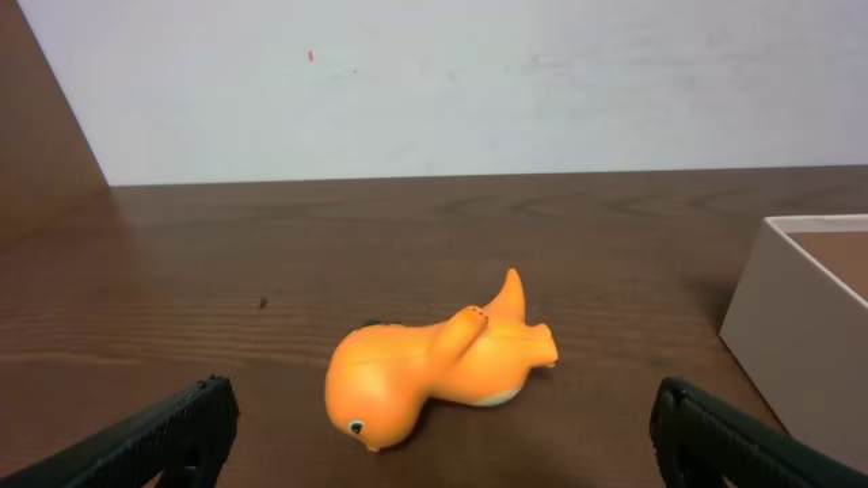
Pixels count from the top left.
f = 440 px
1. Left of the end effector or right of it, where's the orange toy?
right
2. Forward distance along the approach axis, fingertips to the orange toy?
126 mm
